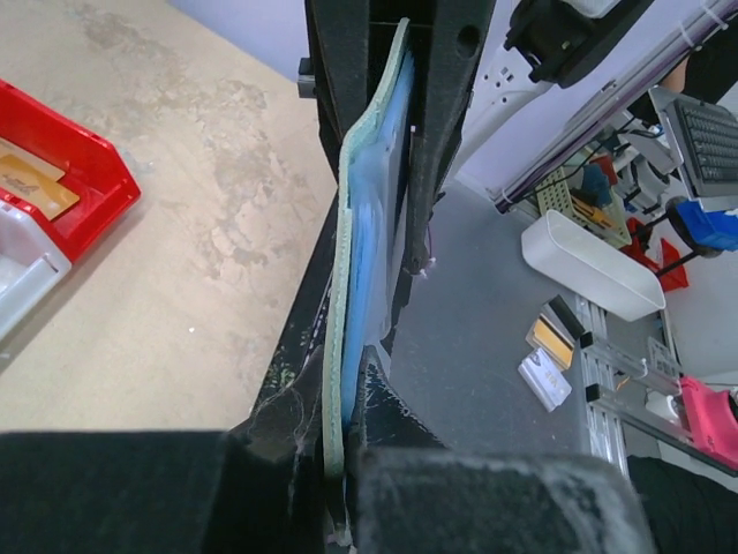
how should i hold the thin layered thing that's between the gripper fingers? gently by its edges, without bending it
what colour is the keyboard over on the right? the keyboard is dark, black or close to it.
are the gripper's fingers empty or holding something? they're closed around a thin, layered item.
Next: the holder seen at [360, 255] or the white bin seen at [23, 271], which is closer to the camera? holder
